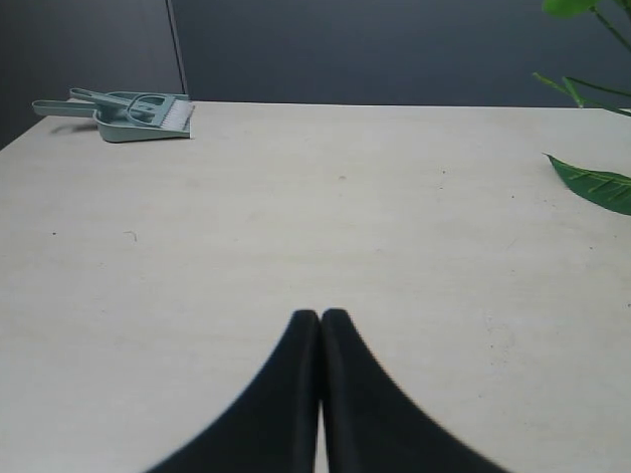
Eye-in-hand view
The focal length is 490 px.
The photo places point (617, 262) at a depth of 0.399 metres.
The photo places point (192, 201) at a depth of 0.481 metres.
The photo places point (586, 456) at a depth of 0.275 metres.
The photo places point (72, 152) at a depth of 0.569 metres.
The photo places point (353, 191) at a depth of 0.491 metres.
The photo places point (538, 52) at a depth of 0.888 metres.
